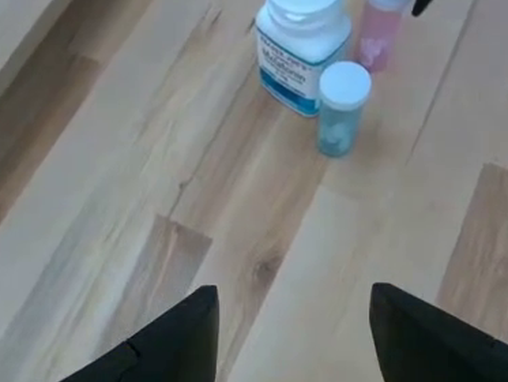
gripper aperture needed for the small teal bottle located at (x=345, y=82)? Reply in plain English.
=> About 0.9 in across.
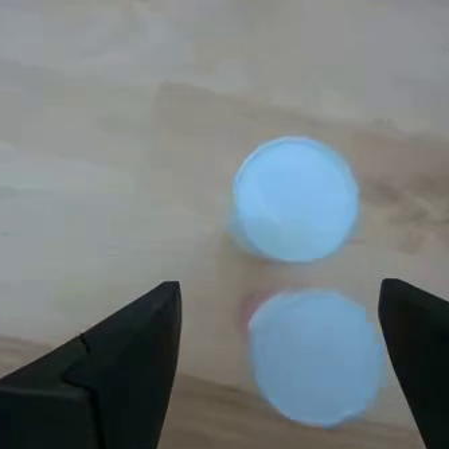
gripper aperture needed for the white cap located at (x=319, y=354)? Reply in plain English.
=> About 1.0 in across.
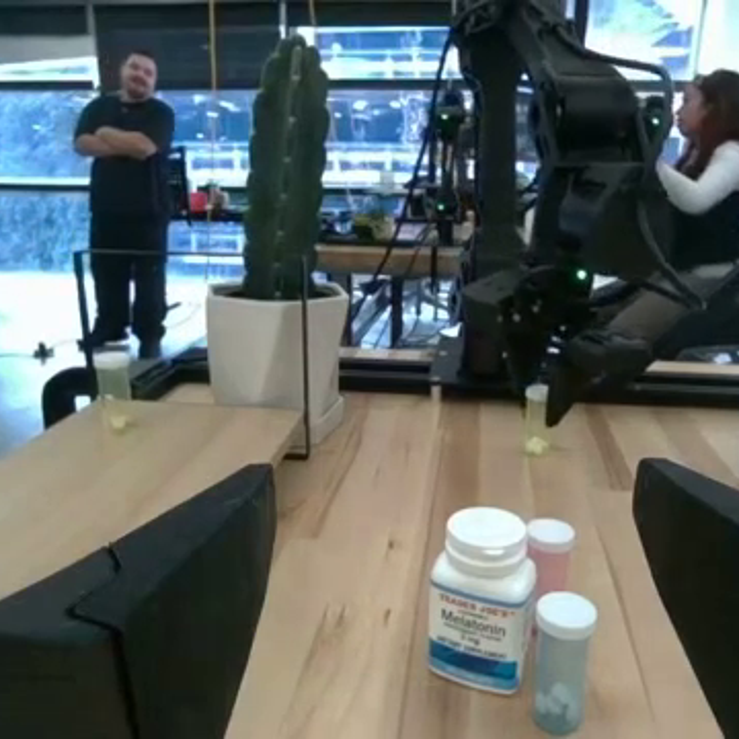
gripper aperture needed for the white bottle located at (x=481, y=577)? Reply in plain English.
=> About 2.0 in across.
